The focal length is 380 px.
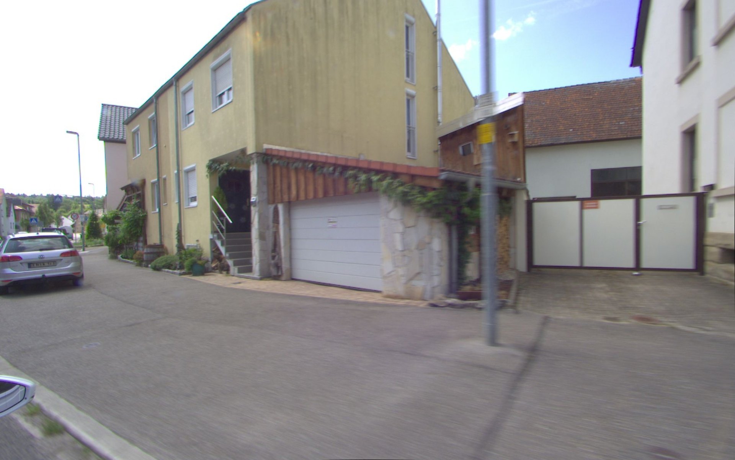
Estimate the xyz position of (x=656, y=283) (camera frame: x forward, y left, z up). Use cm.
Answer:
(783, -601, -92)

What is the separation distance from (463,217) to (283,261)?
16.6 feet

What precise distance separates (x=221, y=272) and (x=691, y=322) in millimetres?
11184

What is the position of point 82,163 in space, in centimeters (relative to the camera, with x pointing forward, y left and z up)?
(2712, 2057, 513)

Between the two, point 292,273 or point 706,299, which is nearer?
point 706,299

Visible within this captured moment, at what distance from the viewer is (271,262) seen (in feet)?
33.1

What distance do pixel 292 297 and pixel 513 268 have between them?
5608 millimetres

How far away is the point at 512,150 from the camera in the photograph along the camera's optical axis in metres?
10.9

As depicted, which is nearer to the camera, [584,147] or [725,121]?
[725,121]

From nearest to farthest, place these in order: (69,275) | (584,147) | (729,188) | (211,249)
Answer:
(729,188), (69,275), (211,249), (584,147)

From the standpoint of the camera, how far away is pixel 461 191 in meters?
6.68

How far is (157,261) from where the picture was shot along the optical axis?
13.1 meters

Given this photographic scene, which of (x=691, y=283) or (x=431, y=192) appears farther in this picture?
(x=691, y=283)

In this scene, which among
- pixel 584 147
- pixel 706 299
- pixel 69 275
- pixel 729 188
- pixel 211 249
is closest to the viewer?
pixel 706 299

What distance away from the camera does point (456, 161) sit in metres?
12.3

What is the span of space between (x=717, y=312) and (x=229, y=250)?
36.5 feet

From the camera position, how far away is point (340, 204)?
8.48 meters

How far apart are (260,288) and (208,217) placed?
15.9ft

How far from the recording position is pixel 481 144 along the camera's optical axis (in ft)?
13.5

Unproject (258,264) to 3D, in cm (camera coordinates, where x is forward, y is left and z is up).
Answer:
(1003, 291, -71)

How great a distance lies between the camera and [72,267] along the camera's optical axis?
9.60 meters

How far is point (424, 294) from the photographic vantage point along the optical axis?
6.74 meters

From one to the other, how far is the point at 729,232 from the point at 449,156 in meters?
7.25
